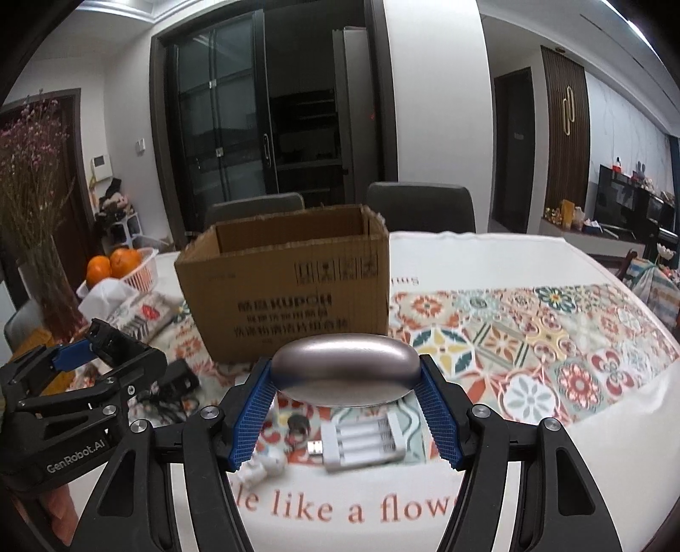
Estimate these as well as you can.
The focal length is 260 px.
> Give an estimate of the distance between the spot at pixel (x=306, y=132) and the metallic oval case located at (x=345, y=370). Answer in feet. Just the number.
6.6
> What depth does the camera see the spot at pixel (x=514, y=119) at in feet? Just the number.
7.1
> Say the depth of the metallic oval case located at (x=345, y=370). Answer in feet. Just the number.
0.3
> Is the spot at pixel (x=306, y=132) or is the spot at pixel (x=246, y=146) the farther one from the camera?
spot at pixel (x=306, y=132)
